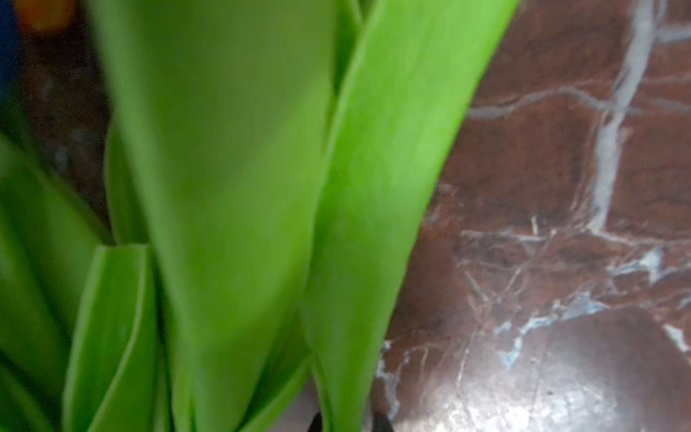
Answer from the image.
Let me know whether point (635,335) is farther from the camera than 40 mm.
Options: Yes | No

Yes

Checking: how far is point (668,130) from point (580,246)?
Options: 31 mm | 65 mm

31 mm

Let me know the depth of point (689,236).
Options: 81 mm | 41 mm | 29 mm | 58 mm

81 mm

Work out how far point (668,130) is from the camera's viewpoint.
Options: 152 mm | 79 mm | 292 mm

79 mm

